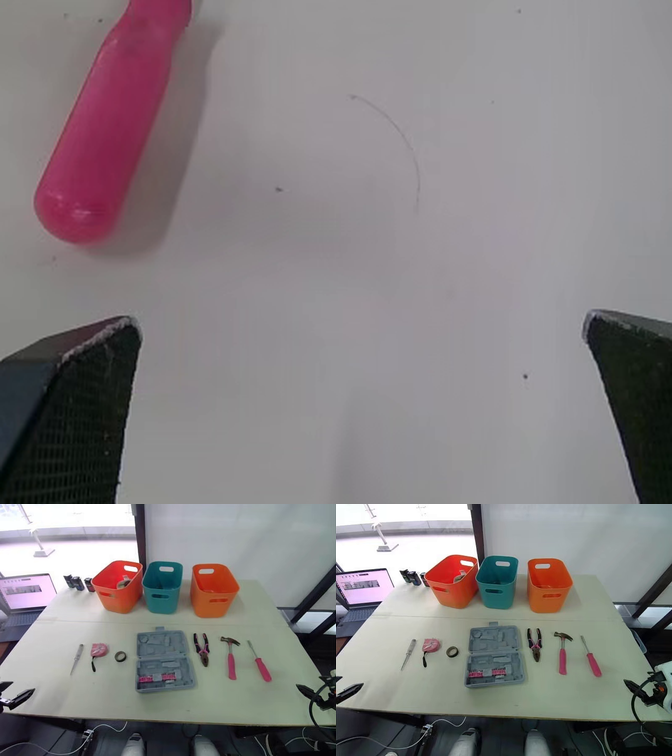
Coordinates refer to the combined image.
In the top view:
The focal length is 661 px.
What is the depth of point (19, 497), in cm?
6.1
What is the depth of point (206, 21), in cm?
20.5
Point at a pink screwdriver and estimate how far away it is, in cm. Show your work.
Position in the image: (111, 131)
Endpoints: (103, 45), (170, 70)
Size in pixels = sqrt((170 - 103)^2 + (70 - 45)^2) = 72 px
Physical size ≈ 1.9 cm
Distance from the camera = focal length * physical size / size in pixels = 661 * 1.9 / 72 = 17.4 cm
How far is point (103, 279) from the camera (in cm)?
16.7
